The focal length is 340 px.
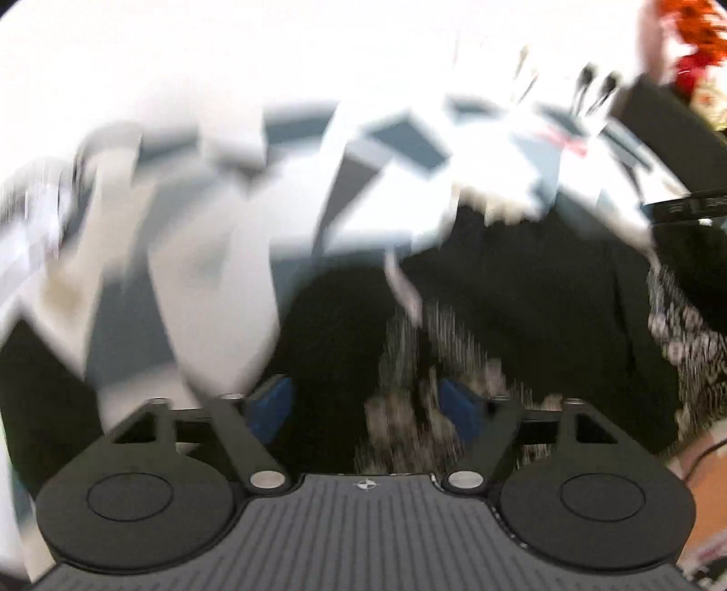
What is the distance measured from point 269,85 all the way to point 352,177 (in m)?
0.234

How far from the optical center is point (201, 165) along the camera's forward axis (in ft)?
1.146

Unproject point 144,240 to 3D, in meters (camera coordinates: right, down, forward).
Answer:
(-0.222, -0.057, 0.281)

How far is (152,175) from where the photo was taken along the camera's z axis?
344 mm

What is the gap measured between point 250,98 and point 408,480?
519mm

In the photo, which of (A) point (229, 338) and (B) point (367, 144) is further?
(B) point (367, 144)

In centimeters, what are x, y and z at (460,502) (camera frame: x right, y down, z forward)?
(1.7, 3.8, 5.3)

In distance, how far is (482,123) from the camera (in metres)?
0.433

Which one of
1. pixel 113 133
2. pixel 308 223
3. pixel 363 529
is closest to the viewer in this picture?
pixel 363 529

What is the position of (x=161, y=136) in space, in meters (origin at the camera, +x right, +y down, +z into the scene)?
(-0.310, -0.242, 0.396)

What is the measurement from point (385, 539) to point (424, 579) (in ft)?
0.034

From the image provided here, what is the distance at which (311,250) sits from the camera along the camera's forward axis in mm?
273

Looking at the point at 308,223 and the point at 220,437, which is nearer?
the point at 220,437

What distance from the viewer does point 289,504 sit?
52 mm

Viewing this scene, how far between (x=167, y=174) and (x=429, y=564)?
440 millimetres

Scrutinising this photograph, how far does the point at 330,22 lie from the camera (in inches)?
13.50

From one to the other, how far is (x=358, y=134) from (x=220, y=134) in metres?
0.191

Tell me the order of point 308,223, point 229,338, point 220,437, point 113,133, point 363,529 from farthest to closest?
point 113,133
point 308,223
point 229,338
point 220,437
point 363,529

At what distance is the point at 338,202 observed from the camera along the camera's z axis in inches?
12.18

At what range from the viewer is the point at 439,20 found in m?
0.351

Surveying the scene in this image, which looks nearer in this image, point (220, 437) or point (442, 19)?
point (220, 437)

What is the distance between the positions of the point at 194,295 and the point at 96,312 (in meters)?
0.109

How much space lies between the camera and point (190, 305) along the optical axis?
0.239m
